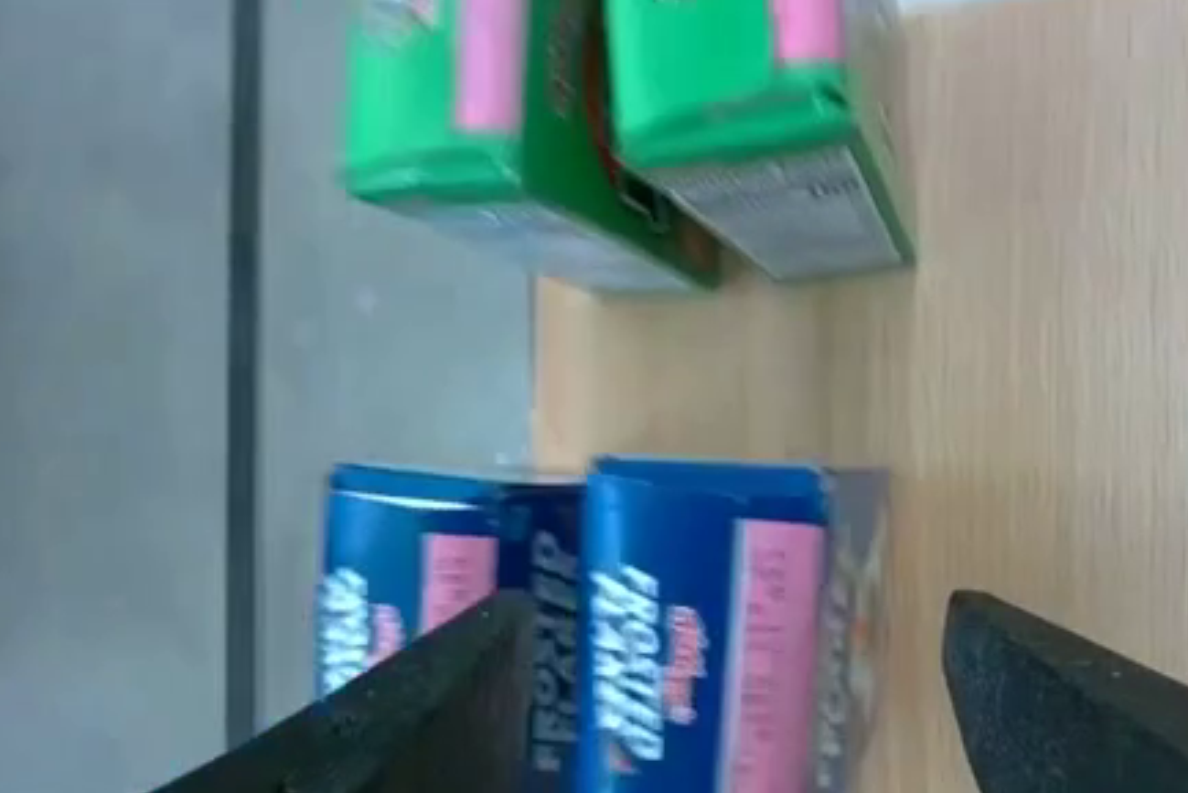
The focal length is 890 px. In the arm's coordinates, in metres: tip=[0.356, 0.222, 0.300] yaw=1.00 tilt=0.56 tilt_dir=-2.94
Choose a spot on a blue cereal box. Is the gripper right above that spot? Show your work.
Blue cereal box: pixel (736, 547)
Where the gripper would land: (817, 599)
Gap right in the picture ~ -0.013 m
Gap up in the picture ~ 0.009 m
Picture right, in the arm's axes = (cos(yaw), sin(yaw)) = (cos(1.00), sin(1.00)) = (0.540, 0.841)
Picture up, in the arm's axes = (-sin(yaw), cos(yaw)) = (-0.841, 0.540)
Move = gap right * picture right + gap up * picture up = -0.013 * (0.540, 0.841) + 0.009 * (-0.841, 0.540) = (-0.015, -0.006) m
Goal = tip + move = (0.356, 0.222) + (-0.015, -0.006) = (0.341, 0.216) m
Length of the move = sqrt((-0.015)**2 + (-0.006)**2) = 0.016 m
Lined up (within 0.02 m)? 0.016 < 0.02, so yes
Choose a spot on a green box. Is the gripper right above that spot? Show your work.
Green box: pixel (478, 75)
Where the gripper would land: (817, 599)
Gap right in the picture ~ -0.059 m
Gap up in the picture ~ 0.094 m
Picture right, in the arm's axes = (cos(yaw), sin(yaw)) = (cos(1.00), sin(1.00)) = (0.540, 0.841)
Picture up, in the arm's axes = (-sin(yaw), cos(yaw)) = (-0.841, 0.540)
Move = gap right * picture right + gap up * picture up = -0.059 * (0.540, 0.841) + 0.094 * (-0.841, 0.540) = (-0.111, 0.001) m
Goal = tip + move = (0.356, 0.222) + (-0.111, 0.001) = (0.245, 0.223) m
Length of the move = sqrt((-0.111)**2 + 0.001**2) = 0.111 m
Lined up (within 0.02 m)? 0.111 >= 0.02, so no
